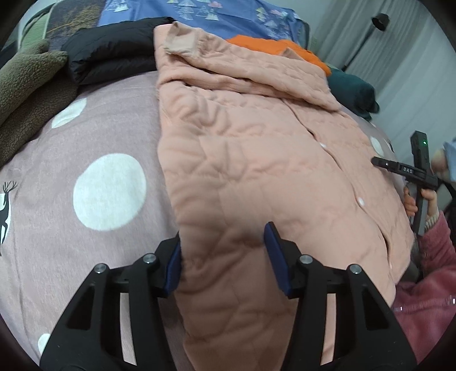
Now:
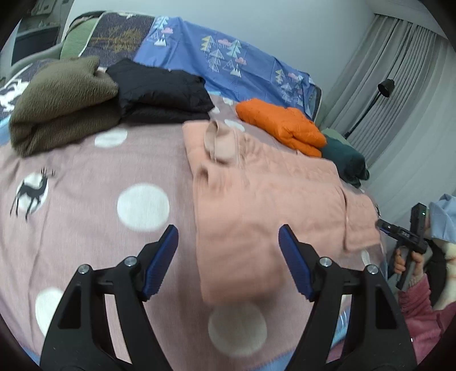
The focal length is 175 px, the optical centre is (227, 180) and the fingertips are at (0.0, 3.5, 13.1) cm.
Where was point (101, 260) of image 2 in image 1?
[71, 286]
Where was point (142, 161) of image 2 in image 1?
[102, 124]
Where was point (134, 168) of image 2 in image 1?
[93, 137]
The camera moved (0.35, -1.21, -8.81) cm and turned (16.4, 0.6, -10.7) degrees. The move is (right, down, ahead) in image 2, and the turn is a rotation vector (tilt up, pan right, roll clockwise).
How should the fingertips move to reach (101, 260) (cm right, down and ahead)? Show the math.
Same point in image 1: (71, 286)
Lens distortion: too large to triangulate
Depth ~ 13.3 cm
Right of the camera ~ -13.3 cm
Down from the camera ~ 8.4 cm
Offset = (right, down, depth) - fingertips = (-13.3, 8.4, 13.3) - (0.0, 3.5, 13.1) = (-13.3, 4.9, 0.2) cm
Between the fingers? no
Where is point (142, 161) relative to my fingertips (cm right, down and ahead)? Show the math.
Same point in image 1: (102, 124)
Lens distortion: too large to triangulate
Depth ~ 25.8 cm
Right of the camera ~ -13.9 cm
Down from the camera ~ -3.0 cm
Offset = (right, down, depth) - fingertips = (-13.9, -3.0, 25.8) - (0.0, 3.5, 13.1) = (-13.9, -6.5, 12.7) cm
Between the fingers? no
